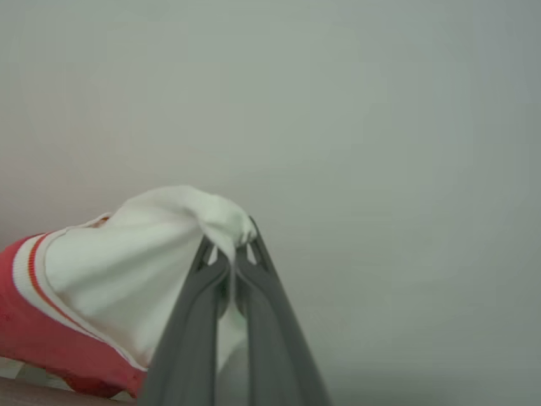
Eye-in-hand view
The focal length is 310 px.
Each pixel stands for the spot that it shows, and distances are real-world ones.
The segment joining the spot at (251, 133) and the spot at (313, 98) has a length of 2.0 inches.
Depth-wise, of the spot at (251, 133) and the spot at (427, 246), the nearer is the spot at (251, 133).
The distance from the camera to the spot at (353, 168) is 10.0 inches.
